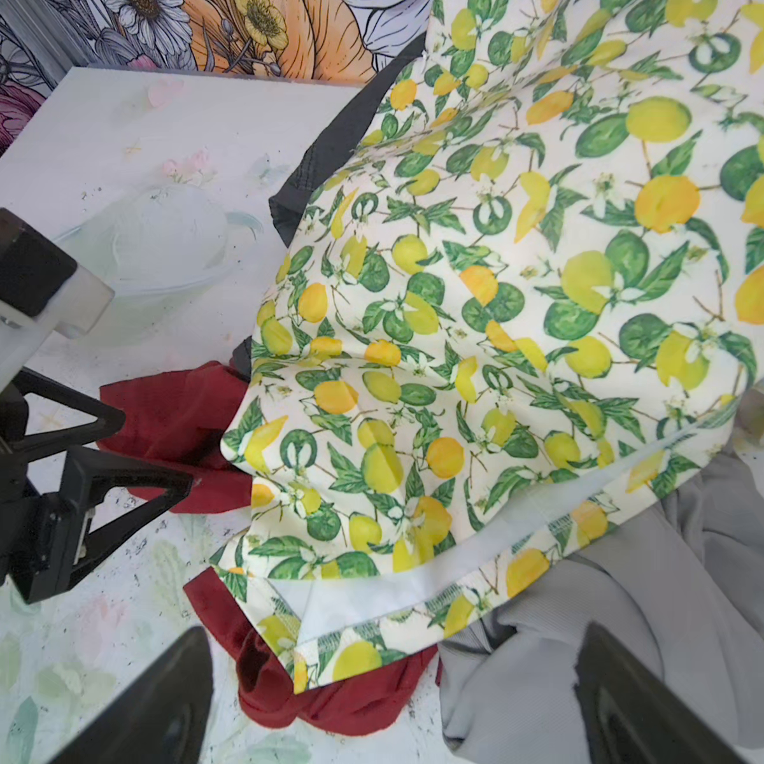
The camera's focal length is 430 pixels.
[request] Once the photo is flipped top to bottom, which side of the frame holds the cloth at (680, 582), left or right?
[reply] right
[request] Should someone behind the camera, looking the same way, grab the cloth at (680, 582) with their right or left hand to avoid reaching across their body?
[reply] right
